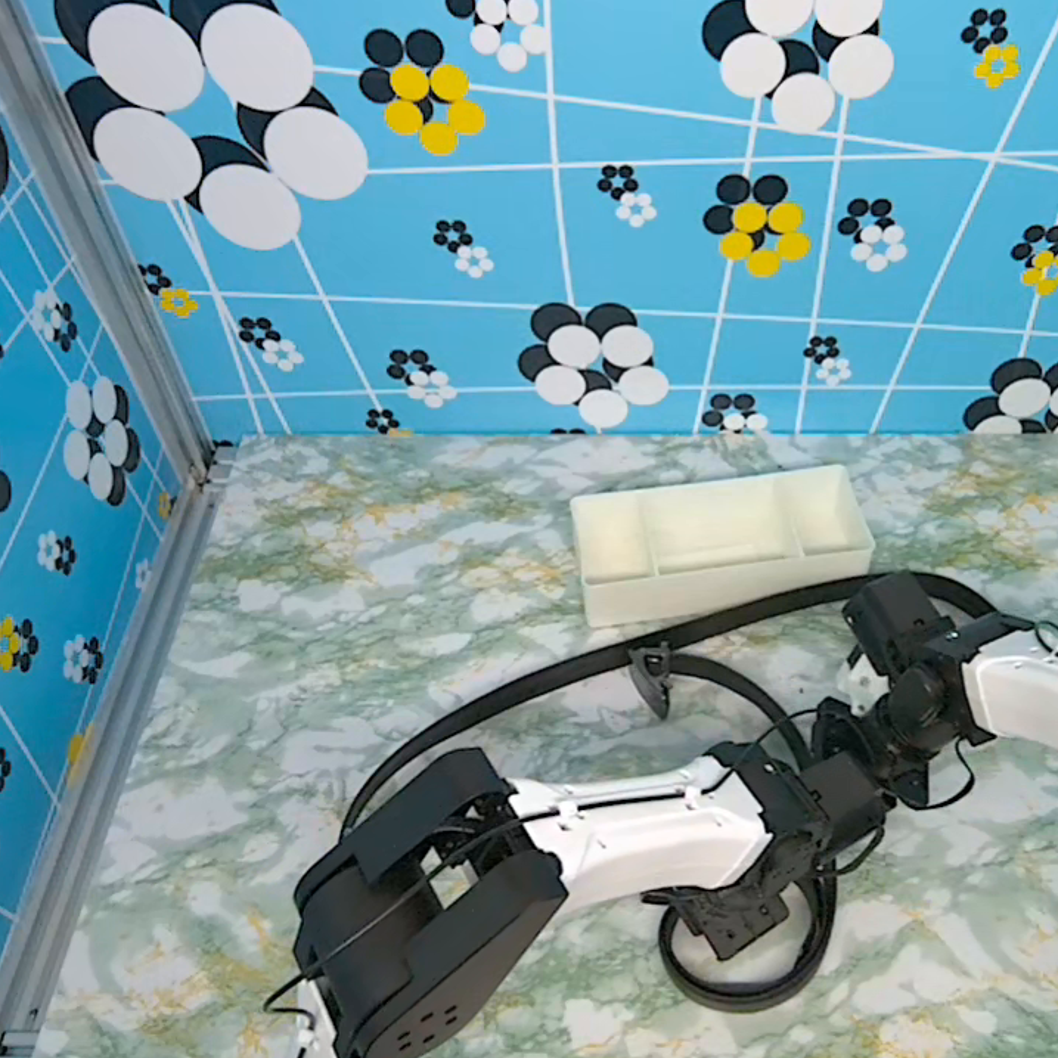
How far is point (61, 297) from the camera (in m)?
1.007
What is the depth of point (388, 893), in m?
0.514
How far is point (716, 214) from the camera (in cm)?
103.9
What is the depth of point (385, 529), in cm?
116.8
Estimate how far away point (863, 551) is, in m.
1.065
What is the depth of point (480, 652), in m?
1.063
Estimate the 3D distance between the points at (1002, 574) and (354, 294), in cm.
72.7
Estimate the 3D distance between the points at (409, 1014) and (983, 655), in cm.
41.5
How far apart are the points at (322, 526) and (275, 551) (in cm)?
5.5
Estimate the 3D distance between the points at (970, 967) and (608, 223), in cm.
73.6
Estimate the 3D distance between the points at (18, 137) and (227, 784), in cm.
58.8
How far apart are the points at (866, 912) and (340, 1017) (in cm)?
52.0
